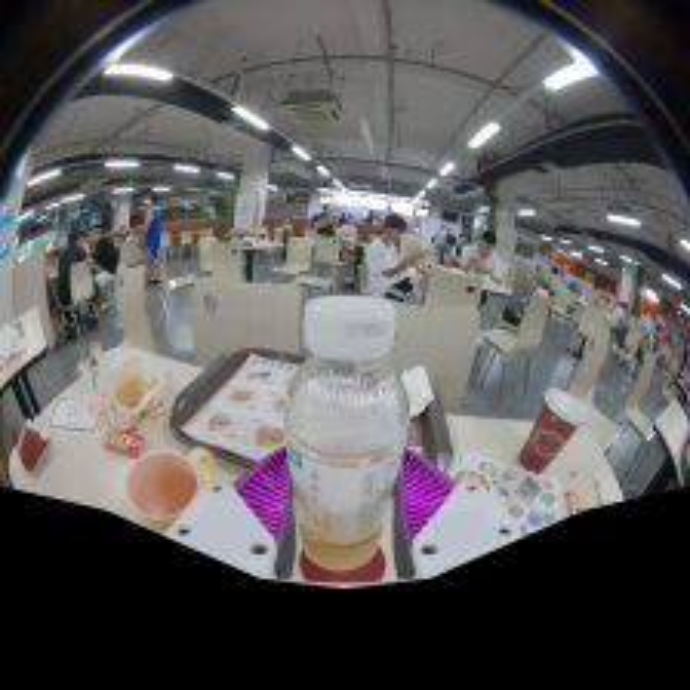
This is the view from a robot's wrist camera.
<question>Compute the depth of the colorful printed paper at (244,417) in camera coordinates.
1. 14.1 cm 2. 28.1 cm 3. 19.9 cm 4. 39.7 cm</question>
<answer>4</answer>
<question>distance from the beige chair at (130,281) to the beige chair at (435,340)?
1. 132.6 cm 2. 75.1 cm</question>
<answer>1</answer>
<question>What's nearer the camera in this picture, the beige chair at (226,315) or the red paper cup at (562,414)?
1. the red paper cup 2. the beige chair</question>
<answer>1</answer>
